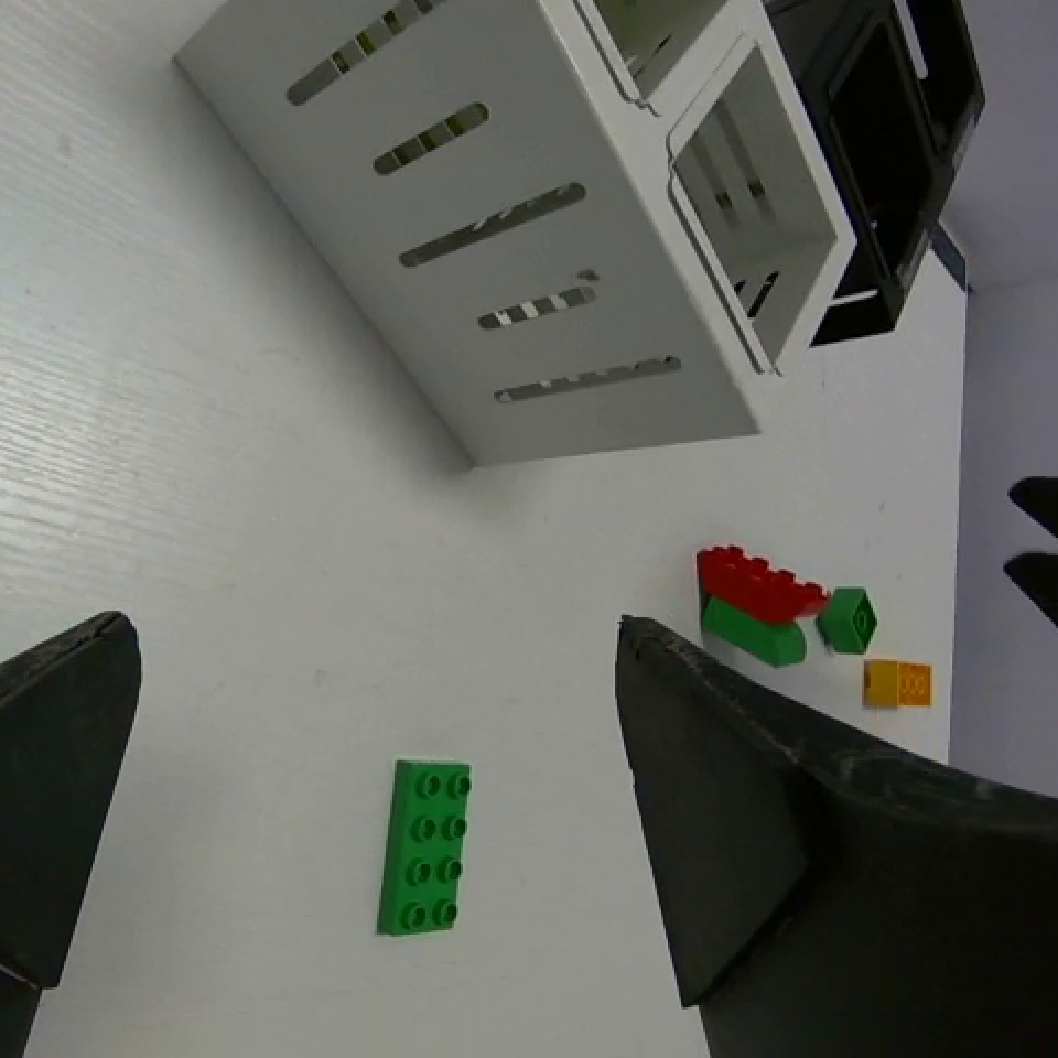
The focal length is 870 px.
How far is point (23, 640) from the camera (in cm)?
25.0
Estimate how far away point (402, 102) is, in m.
0.261
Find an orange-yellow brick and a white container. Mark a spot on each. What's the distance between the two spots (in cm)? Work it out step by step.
Orange-yellow brick: at (893, 684), depth: about 62.3 cm
White container: at (576, 203), depth: about 25.3 cm
Gap in the image plane: about 36.7 cm
Depth gap = 62.3 - 25.3 = 37.0 cm
Total distance = sqrt(gap in the image plane^2 + depth gap^2) = sqrt(36.7^2 + 37.0^2) = 52.1 cm
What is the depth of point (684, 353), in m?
0.270
